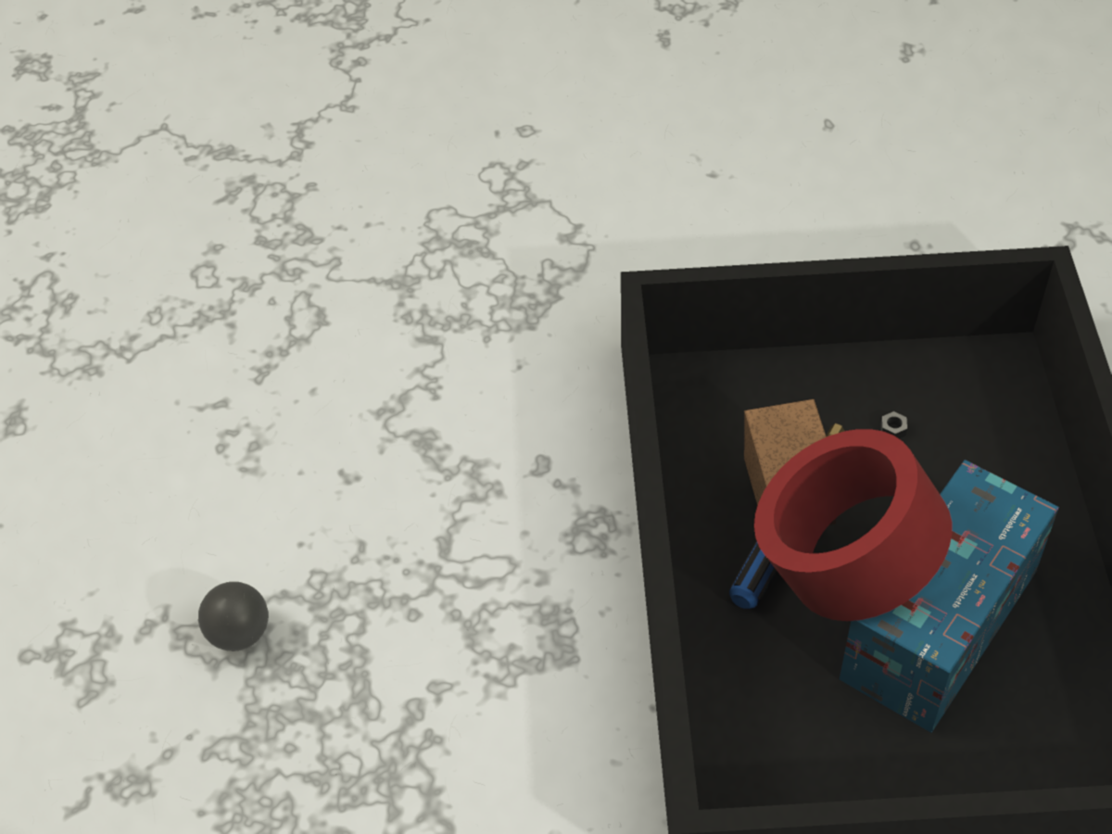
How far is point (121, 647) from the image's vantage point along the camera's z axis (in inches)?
40.32

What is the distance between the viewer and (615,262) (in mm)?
1213

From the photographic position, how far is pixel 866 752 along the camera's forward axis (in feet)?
3.149

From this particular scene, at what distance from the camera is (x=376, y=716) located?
0.988m

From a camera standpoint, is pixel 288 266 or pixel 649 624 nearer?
pixel 649 624

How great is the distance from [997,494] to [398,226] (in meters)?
0.499

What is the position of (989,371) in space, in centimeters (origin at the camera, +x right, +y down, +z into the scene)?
(29.7, -3.1, 113.4)

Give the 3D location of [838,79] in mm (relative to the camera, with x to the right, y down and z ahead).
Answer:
(227, -272, 1331)

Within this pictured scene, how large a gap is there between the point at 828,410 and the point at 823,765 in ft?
0.863

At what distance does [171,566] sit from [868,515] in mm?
448

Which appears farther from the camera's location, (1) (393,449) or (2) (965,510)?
(1) (393,449)

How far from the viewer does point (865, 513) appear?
1.064 metres

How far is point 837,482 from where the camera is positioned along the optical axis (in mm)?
978

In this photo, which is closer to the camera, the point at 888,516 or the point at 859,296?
the point at 888,516

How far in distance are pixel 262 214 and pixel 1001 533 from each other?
0.606 m

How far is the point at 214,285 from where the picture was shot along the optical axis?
47.73 inches

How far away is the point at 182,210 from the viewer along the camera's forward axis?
1.262 meters

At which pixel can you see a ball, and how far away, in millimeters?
(233, 616), 990 millimeters
